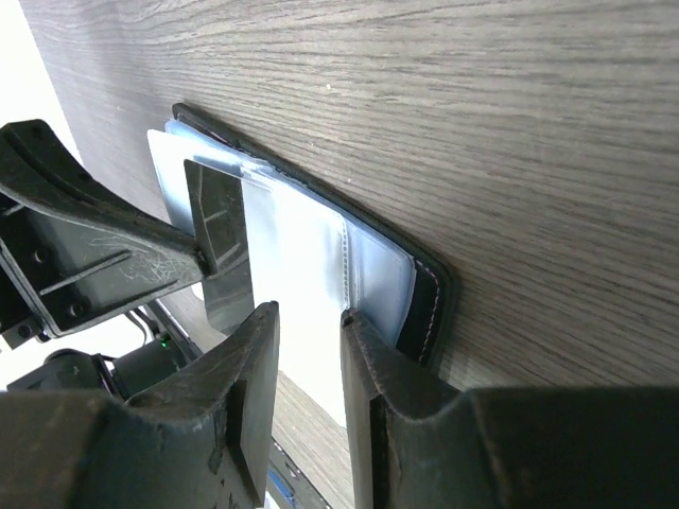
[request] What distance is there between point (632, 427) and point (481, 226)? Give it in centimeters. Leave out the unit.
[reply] 7.0
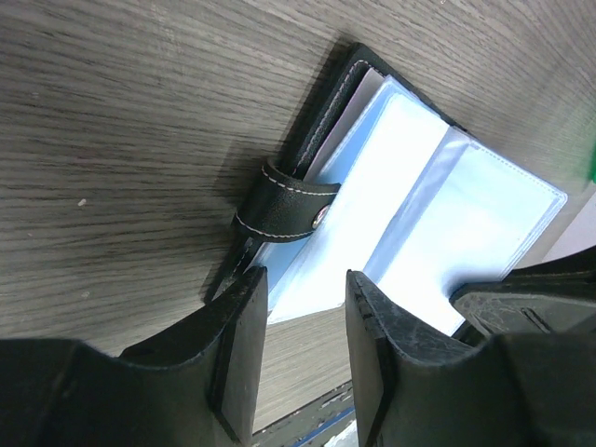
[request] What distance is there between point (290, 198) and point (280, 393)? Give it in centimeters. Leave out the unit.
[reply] 17.3
